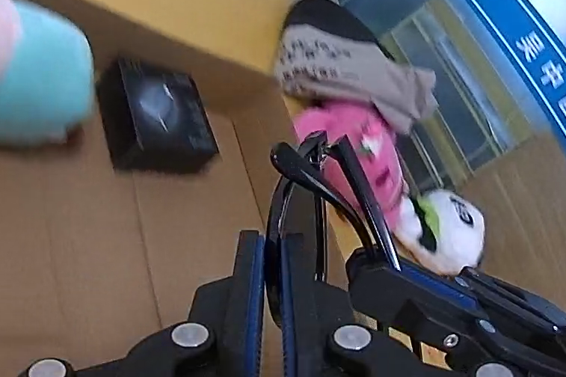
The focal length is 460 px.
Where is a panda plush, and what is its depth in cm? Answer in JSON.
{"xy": [449, 226], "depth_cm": 70.2}
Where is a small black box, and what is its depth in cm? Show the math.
Pixel: (161, 117)
Edge pixels: (142, 60), (169, 174)
Span in pixels = sqrt((169 - 142)^2 + (174 - 60)^2) = 117 px
True span ≈ 11.1 cm
Depth = focal length * true span / span in pixels = 460 * 11.1 / 117 = 43.6 cm
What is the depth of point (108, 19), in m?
0.380
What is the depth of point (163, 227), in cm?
38.9
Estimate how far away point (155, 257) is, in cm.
36.3
